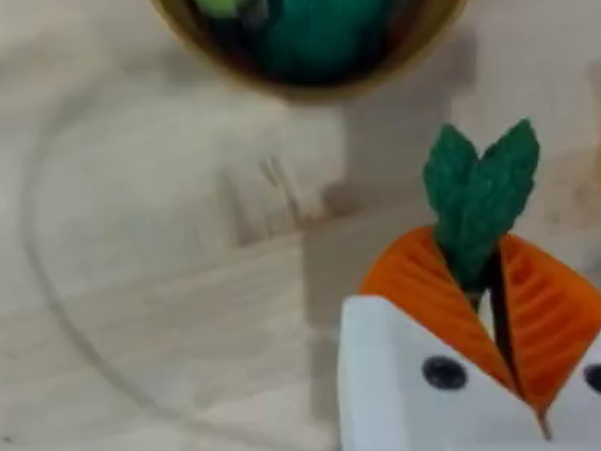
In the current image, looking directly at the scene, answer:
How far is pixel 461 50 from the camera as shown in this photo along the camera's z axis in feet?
1.060

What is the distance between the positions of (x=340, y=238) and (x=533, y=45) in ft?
0.514

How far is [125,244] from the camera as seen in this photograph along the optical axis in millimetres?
332

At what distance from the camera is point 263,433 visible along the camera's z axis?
1.122ft

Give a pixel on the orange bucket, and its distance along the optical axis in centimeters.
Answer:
(291,91), 24.0 centimeters

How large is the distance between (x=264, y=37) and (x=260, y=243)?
0.116 m

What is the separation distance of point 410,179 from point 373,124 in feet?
0.128

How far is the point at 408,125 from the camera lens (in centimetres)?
32.8

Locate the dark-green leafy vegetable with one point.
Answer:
[482,184]

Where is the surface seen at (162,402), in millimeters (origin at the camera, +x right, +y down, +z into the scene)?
(-83, 107, 339)

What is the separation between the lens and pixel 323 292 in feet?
1.103

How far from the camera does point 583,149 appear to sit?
1.080 feet

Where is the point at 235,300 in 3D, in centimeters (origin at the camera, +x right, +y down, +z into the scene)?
(-3.9, 4.5, 33.6)

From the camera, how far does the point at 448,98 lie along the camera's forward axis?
326 mm

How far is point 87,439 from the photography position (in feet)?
1.117

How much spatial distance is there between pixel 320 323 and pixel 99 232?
14.0 centimetres
